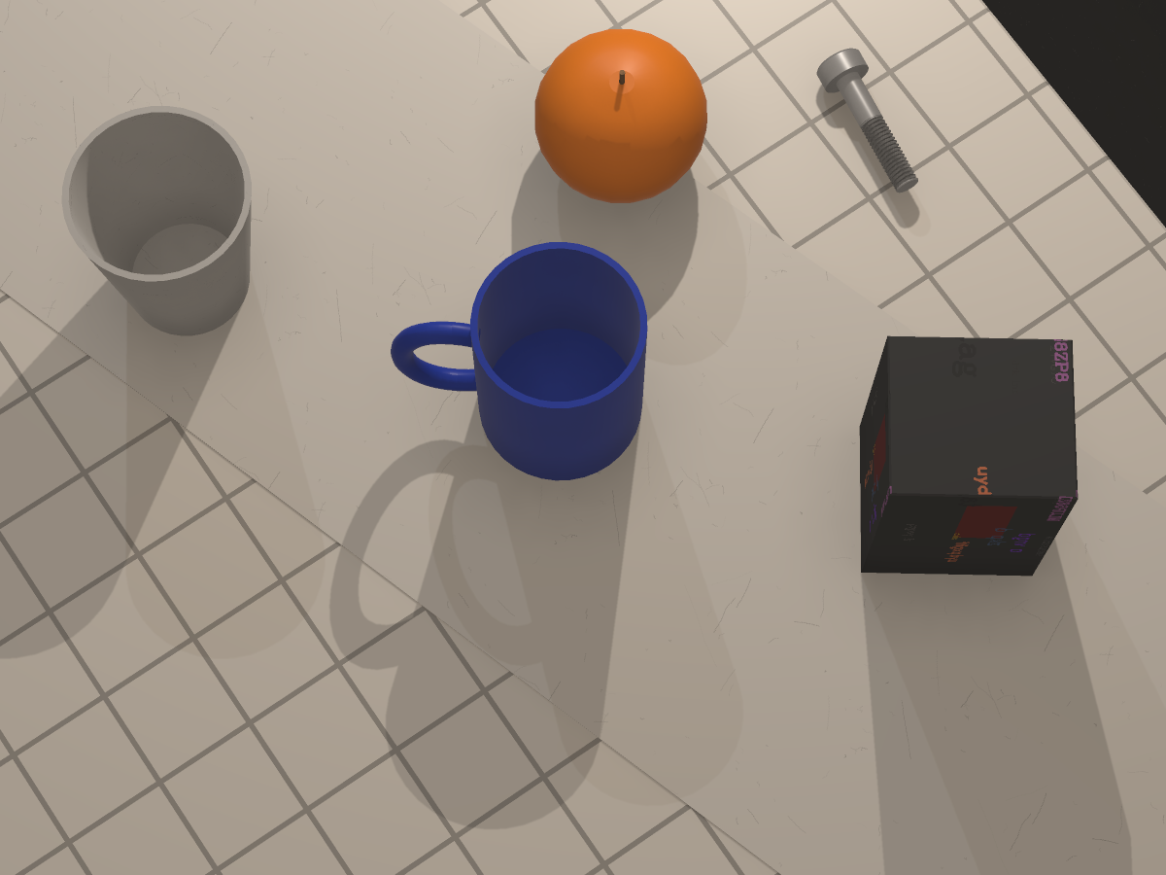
Input: What depth does the camera see point (556, 115) at? Roughly is fine. Tell me briefly.
Output: Depth: 4ft.
Input: Depth estimate for point (114, 188), please. Roughly is fine. Tell me briefly.
Output: Depth: 4ft.
Input: distance from camera to the mug @ (547, 352)? Roughly is fine. Answer in a sentence.
Output: It's roughly 4ft from the lens.
Input: does the box @ (967, 455) exceed 2.4ft in distance from the camera
Reply YES or NO.
Output: YES
Input: I'm checking: the bolt @ (866, 113) further than 2ft from the camera? Reply YES or NO.
Output: YES
